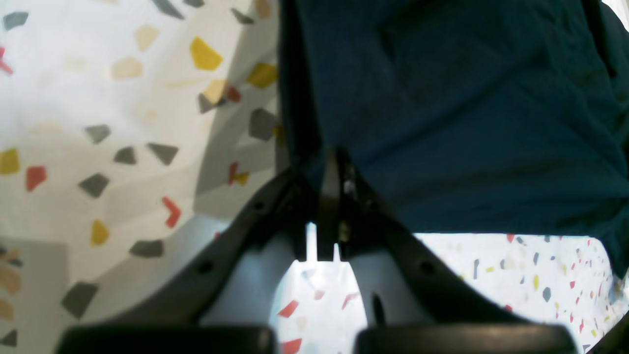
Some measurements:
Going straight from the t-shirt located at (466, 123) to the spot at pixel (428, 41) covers 60 mm.
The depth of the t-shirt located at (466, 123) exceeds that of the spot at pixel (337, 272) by 41 mm.
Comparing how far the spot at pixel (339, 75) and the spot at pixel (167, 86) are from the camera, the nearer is the spot at pixel (167, 86).
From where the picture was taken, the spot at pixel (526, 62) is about 201 mm away.
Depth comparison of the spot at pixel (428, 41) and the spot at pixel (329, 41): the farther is the spot at pixel (428, 41).
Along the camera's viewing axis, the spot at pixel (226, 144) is 115 mm out.
